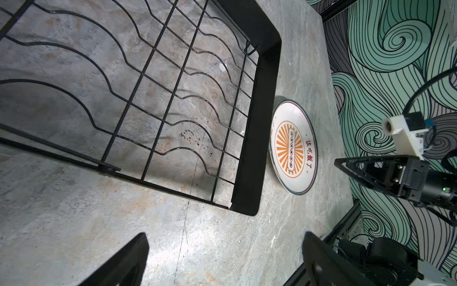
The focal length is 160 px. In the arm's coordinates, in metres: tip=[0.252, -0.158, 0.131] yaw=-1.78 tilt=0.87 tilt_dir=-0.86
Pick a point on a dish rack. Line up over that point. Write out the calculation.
Dish rack: at (88, 81)
Where the gripper would land: (162, 209)
Error right in the image ≈ -0.083 m
Error up in the image ≈ 0.122 m
Image right, in the arm's axes = (cos(yaw), sin(yaw)) = (cos(-1.78), sin(-1.78)) = (-0.208, -0.978)
Image up, in the arm's axes = (-sin(yaw), cos(yaw)) = (0.978, -0.208)
Move = error right × image right + error up × image up = -0.083 × (-0.208, -0.978) + 0.122 × (0.978, -0.208) = (0.137, 0.056) m
Goal = tip + move = (0.252, -0.158) + (0.137, 0.056) = (0.389, -0.102) m
Length of the move = √(0.137² + 0.056²) = 0.148 m
Lined up already (within 0.02 m)? 0.148 ≥ 0.02, so no
